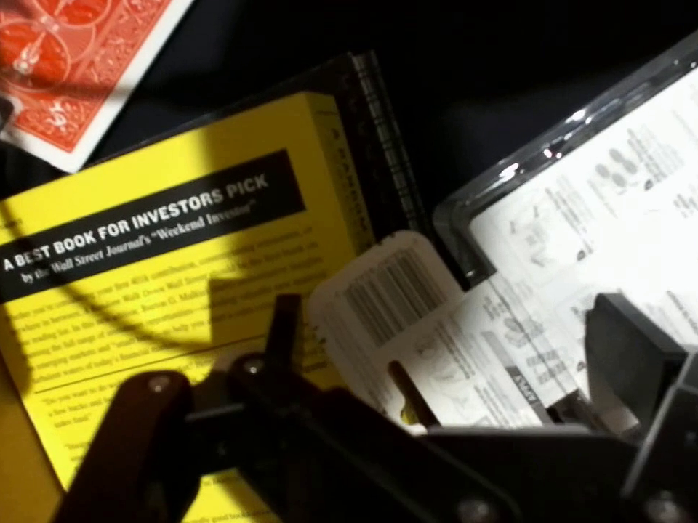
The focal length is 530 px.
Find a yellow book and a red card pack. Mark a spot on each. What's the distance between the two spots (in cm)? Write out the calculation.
Yellow book: at (150, 304), depth ≈ 18.3 cm
Red card pack: at (49, 65), depth ≈ 19.1 cm
Gap across the image ≈ 9.3 cm
Depth gap = 19.1 − 18.3 = 0.8 cm
Total distance = √(gap across the image² + depth gap²) = √(9.3² + 0.8²) = 9.3 cm
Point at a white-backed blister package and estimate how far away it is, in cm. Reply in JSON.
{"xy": [630, 196], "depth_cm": 16.7}
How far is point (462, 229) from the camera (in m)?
0.177
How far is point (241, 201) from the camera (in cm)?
17.1
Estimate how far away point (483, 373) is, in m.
0.167
